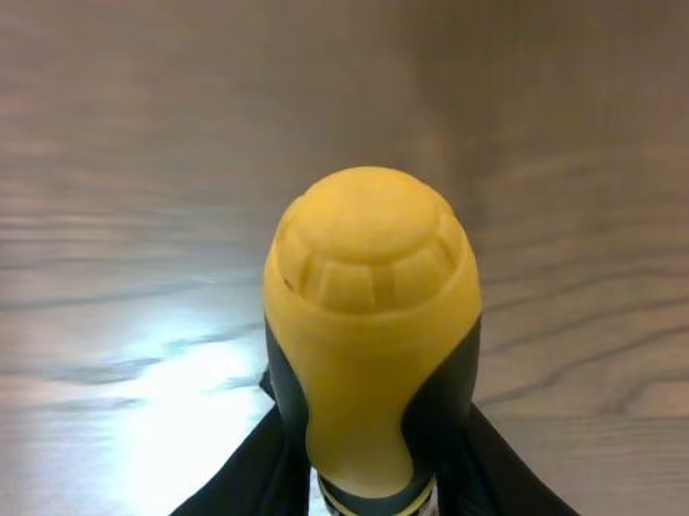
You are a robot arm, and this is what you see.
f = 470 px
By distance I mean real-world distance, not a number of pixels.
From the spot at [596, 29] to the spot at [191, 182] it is 17 centimetres.
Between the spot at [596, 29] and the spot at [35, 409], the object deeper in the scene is the spot at [35, 409].
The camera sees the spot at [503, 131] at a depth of 19 centimetres.
